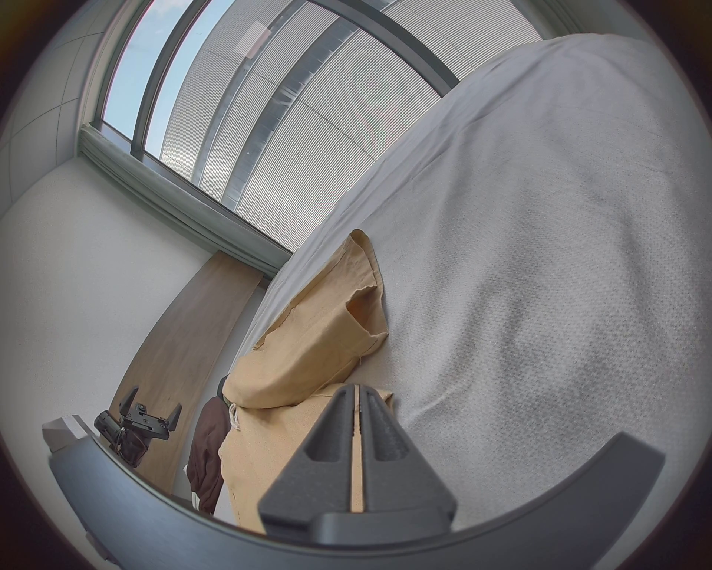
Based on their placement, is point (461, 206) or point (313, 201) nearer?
point (461, 206)

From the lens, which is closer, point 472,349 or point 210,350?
point 472,349

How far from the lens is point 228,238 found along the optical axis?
1.13m

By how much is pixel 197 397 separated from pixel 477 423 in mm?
1122

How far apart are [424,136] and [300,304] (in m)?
0.48

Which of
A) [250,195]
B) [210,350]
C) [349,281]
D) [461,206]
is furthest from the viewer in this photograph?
[250,195]

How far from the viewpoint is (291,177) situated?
1047 millimetres

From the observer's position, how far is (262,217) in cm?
123.5

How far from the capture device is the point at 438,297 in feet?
0.40

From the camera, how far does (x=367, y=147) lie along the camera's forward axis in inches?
36.17

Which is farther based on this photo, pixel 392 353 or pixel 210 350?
pixel 210 350

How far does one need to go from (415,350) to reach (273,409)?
0.16 m

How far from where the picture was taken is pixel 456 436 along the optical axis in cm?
6.6

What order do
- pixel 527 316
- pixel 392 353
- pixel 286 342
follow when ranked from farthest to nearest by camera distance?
pixel 286 342
pixel 392 353
pixel 527 316

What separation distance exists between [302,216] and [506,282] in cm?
128.3

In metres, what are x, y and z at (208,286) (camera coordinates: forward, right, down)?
(1.038, -0.928, 0.002)

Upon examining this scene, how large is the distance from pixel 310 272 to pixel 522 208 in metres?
0.43

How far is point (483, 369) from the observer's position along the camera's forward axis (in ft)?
0.24

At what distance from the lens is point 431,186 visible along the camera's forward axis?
21.3 centimetres

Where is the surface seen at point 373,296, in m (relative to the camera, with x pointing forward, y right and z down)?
(0.182, 0.018, 0.010)

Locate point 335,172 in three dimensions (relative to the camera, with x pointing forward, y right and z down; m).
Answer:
(1.025, -0.114, -0.664)

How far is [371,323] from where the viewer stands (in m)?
0.16

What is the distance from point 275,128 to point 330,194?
0.51 m
